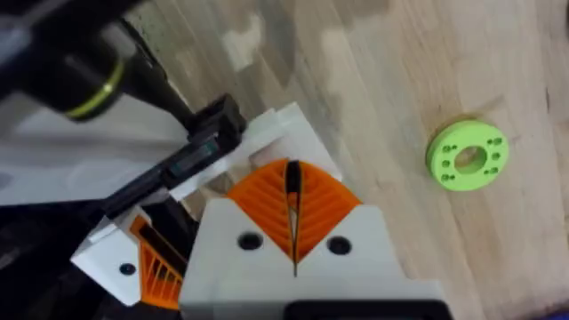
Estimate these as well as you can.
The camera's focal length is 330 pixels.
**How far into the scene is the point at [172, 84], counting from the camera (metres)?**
0.351

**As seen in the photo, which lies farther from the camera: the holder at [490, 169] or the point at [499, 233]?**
point at [499, 233]

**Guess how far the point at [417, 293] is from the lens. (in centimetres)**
9.5

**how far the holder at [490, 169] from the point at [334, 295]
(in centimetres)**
37.0

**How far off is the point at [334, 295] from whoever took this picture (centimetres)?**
9.6

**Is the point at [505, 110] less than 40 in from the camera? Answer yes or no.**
yes

